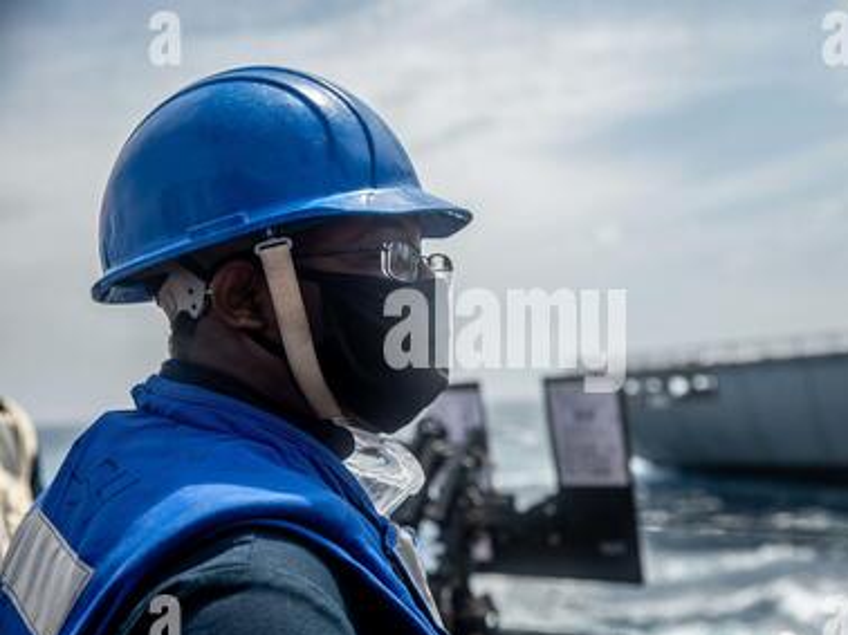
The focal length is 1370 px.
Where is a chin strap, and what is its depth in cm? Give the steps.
Pixel: (295, 326)
Opposite edges: (268, 241), (324, 418)
Size in pixels = √((324 - 268)² + (418 - 241)²) = 186 px
Real size ≈ 13.9 cm
Depth = focal length · real size / size in pixels = 1370 · 13.9 / 186 = 102.4 cm
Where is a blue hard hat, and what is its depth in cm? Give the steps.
Pixel: (250, 171)
Opposite edges: (102, 203), (398, 144)
Size in pixels = √((398 - 102)² + (203 - 144)²) = 302 px
Real size ≈ 23.2 cm
Depth = focal length · real size / size in pixels = 1370 · 23.2 / 302 = 105.2 cm
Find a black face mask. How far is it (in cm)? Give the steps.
Pixel: (369, 344)
Opposite edges: (342, 274), (409, 420)
Size in pixels = √((409 - 342)² + (420 - 274)²) = 161 px
Real size ≈ 12.5 cm
Depth = focal length · real size / size in pixels = 1370 · 12.5 / 161 = 106.4 cm
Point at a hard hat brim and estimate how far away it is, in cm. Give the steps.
Pixel: (281, 218)
Opposite edges: (93, 286), (465, 209)
Size in pixels = √((465 - 93)² + (286 - 209)²) = 380 px
Real size ≈ 30.1 cm
Depth = focal length · real size / size in pixels = 1370 · 30.1 / 380 = 108.5 cm
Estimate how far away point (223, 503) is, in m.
0.835
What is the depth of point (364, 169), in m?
1.081
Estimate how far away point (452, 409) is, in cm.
317.6
